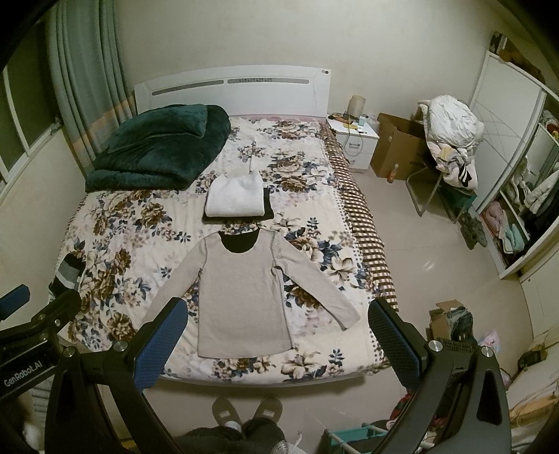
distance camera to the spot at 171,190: 1022 millimeters
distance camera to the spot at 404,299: 1237 millimeters
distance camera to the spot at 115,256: 777 millimeters
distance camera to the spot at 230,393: 869 millimeters
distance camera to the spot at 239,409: 822 millimeters
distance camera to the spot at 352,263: 809 millimeters
